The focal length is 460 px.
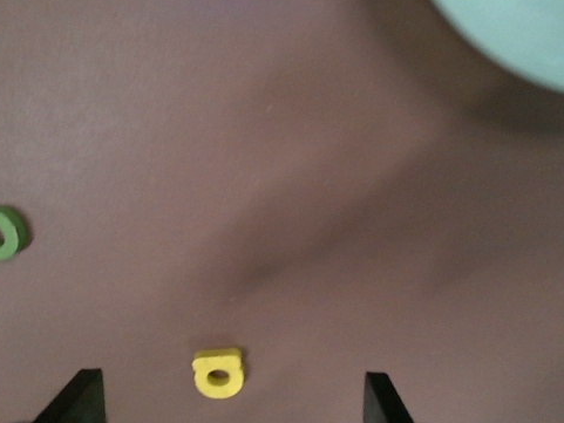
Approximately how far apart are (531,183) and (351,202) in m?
0.08

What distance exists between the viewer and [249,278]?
0.22 m

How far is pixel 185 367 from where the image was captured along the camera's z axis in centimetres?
23.0

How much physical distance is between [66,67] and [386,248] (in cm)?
16.3

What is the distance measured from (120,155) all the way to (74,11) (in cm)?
6.1

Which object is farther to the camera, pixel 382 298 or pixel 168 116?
pixel 382 298

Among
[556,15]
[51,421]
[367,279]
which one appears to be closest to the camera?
[51,421]

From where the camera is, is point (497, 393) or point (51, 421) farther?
point (497, 393)

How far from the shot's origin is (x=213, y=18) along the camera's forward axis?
0.18 metres

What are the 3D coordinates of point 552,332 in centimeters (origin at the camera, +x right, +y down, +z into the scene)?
(13.5, 6.1, 22.8)

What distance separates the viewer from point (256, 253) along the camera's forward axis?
214mm

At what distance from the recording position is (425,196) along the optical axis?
20.8 centimetres

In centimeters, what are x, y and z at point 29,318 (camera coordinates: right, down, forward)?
(-12.6, 5.3, 22.0)

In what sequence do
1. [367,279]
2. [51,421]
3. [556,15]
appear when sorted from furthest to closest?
[367,279] → [556,15] → [51,421]

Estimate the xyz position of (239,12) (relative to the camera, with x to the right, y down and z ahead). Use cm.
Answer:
(-1.7, -8.1, 18.4)

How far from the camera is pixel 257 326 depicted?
224mm

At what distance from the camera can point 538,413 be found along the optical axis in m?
0.24

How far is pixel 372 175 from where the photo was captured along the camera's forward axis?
0.20m

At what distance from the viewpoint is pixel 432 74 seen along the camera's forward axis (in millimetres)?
192

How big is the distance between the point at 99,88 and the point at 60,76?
0.055 feet

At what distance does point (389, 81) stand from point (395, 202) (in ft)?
0.17

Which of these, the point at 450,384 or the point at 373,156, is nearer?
the point at 373,156

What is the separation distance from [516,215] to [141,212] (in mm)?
172
